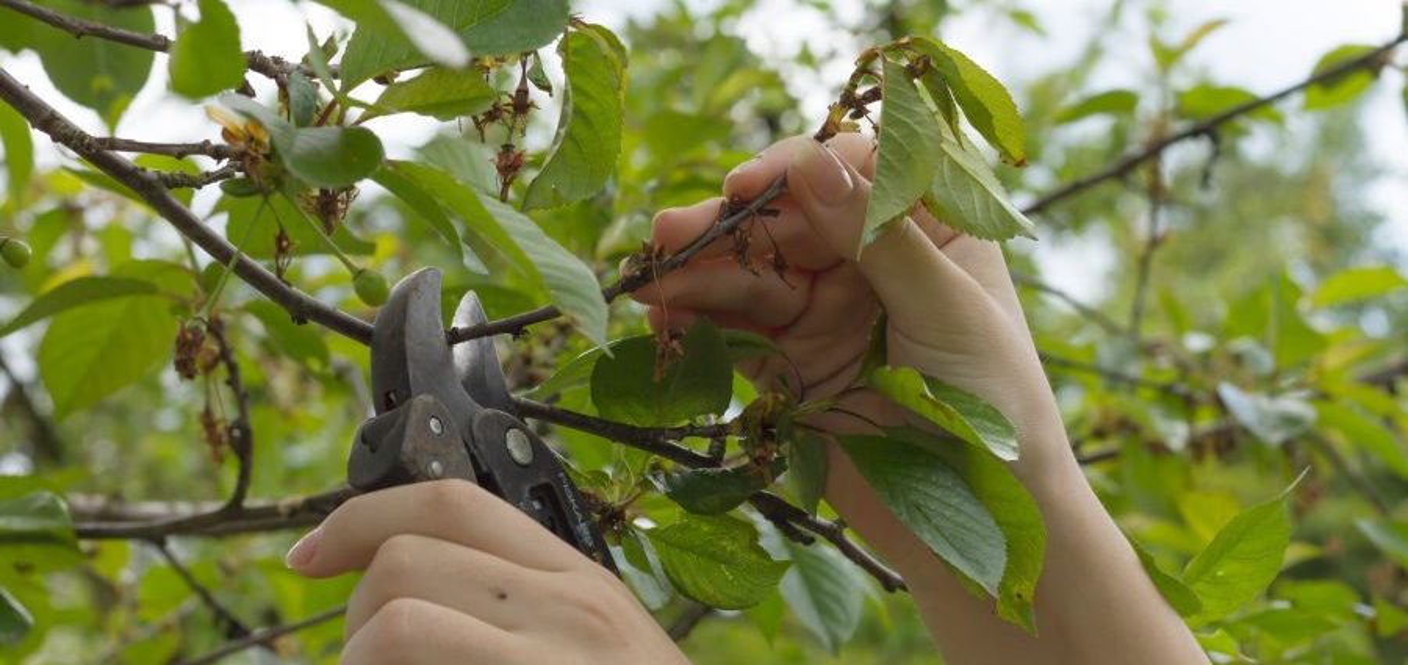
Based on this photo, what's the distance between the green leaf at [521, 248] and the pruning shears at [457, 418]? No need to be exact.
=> 11 cm
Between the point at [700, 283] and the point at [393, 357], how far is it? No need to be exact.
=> 12 cm
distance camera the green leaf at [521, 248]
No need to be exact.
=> 60 cm
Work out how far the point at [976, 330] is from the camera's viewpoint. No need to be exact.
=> 74 cm
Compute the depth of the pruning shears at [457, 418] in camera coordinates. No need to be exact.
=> 70 cm
